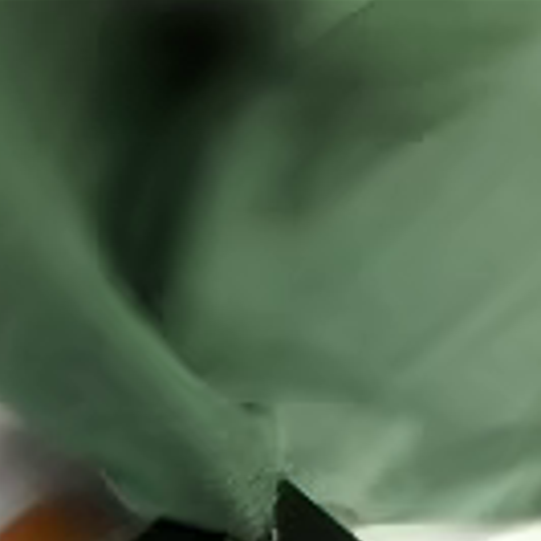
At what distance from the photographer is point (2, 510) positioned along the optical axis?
248 mm

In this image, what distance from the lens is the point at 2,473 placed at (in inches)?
9.61

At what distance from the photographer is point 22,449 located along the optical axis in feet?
0.81

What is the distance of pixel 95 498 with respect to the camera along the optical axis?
0.883ft
